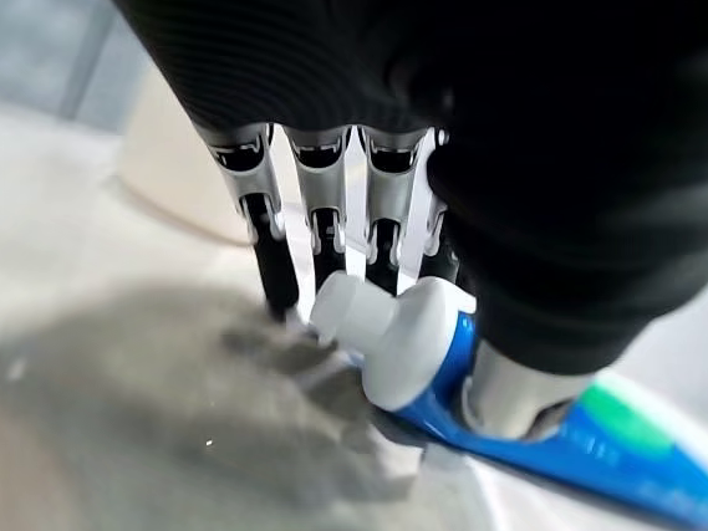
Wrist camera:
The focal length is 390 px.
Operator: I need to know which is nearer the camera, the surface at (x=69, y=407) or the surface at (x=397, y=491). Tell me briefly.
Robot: I'd say the surface at (x=69, y=407).
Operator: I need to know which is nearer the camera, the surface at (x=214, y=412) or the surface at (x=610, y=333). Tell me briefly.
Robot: I'd say the surface at (x=610, y=333).
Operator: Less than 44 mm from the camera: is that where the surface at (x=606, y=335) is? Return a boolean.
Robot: false
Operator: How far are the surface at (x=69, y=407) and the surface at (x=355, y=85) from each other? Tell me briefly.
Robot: Somewhere around 102 mm.
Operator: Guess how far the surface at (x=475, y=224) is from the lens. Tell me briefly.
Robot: About 66 mm.
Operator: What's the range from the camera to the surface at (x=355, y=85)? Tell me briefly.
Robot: Roughly 75 mm.
